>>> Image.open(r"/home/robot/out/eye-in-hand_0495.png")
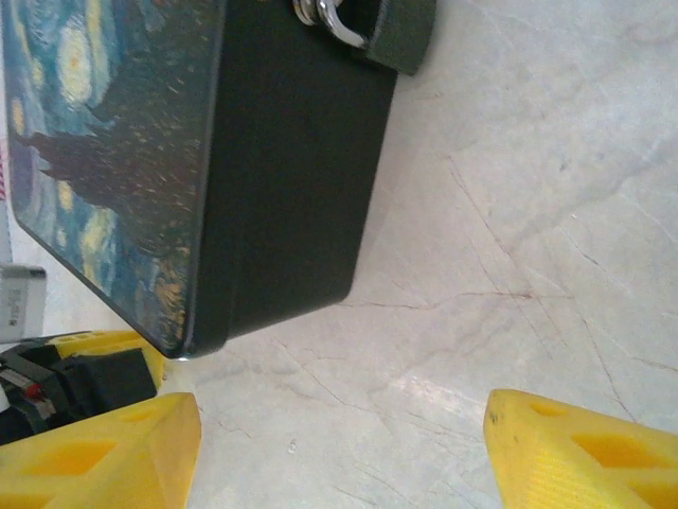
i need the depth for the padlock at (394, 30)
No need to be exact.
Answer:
approximately 134 mm
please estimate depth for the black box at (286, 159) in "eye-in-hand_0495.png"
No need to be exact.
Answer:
approximately 133 mm
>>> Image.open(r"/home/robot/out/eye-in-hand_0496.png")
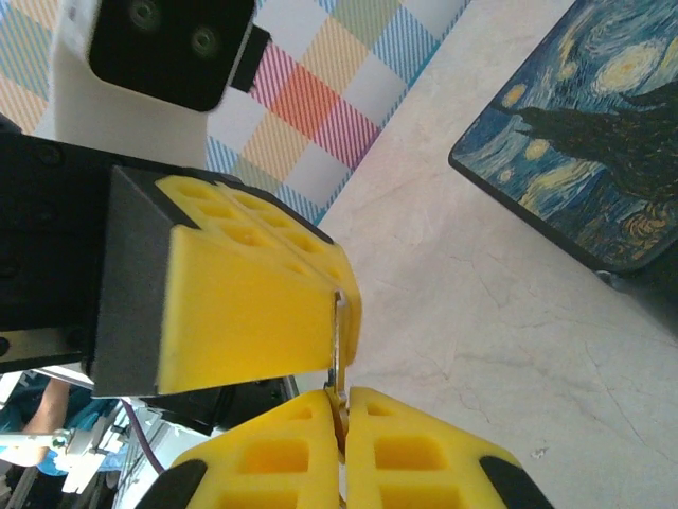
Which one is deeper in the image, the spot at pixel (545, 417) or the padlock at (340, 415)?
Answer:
the spot at pixel (545, 417)
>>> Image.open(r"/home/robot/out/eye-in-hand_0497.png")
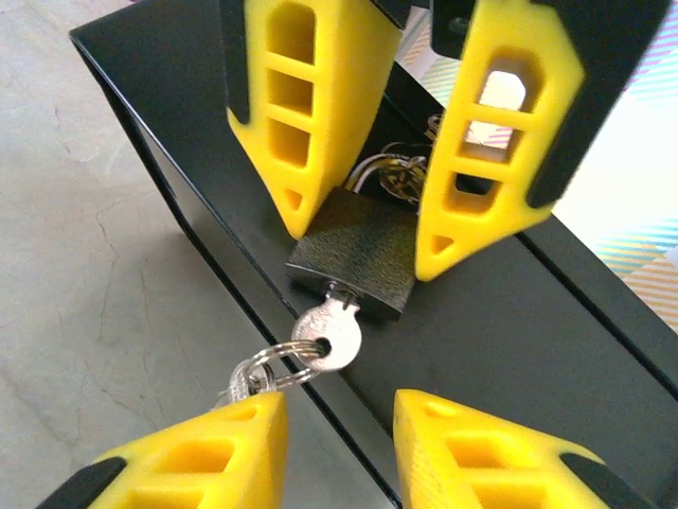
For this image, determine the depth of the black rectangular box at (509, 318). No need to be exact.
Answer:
approximately 119 mm
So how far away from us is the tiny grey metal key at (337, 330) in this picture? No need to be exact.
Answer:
approximately 102 mm
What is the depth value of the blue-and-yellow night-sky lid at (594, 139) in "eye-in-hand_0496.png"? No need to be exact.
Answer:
approximately 202 mm
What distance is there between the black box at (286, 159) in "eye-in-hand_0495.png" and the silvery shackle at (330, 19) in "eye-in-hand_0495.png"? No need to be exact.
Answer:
approximately 43 mm
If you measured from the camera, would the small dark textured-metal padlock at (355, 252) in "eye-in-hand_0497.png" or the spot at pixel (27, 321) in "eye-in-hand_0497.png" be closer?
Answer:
the small dark textured-metal padlock at (355, 252) in "eye-in-hand_0497.png"
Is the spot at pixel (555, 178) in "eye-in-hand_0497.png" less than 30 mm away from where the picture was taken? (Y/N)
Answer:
N
